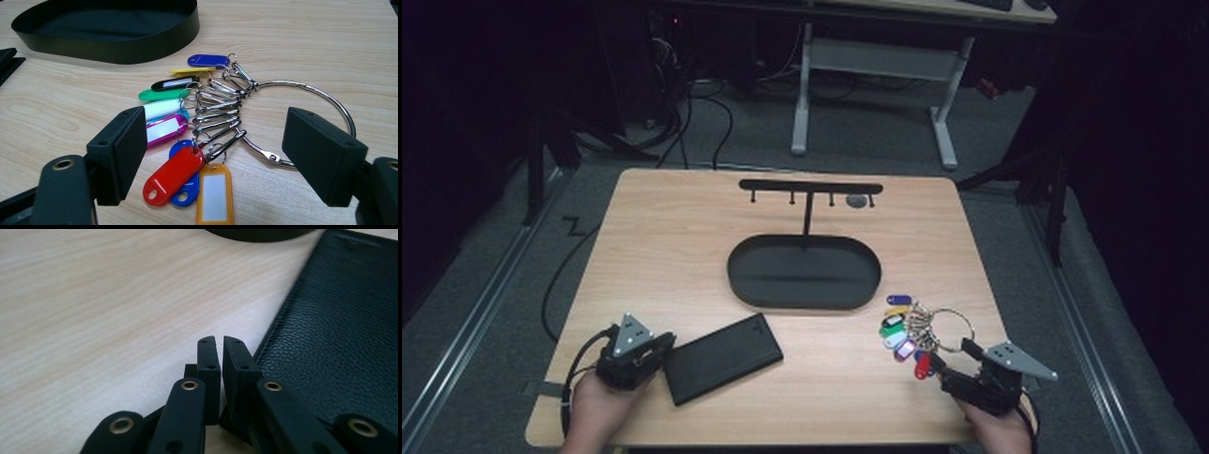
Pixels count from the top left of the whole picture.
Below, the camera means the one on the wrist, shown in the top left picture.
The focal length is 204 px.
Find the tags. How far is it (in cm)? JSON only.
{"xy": [174, 173], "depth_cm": 13.2}
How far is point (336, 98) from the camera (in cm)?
16.9
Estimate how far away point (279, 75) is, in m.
0.195
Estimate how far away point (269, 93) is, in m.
0.181
